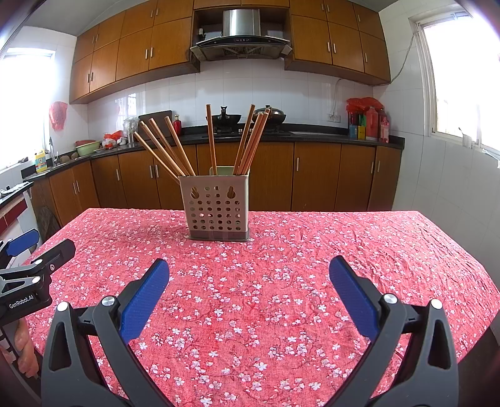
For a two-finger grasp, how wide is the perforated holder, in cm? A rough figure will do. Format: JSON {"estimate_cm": 13}
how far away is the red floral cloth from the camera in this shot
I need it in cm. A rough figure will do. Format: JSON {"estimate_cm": 21}
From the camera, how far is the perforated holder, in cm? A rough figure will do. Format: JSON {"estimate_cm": 36}
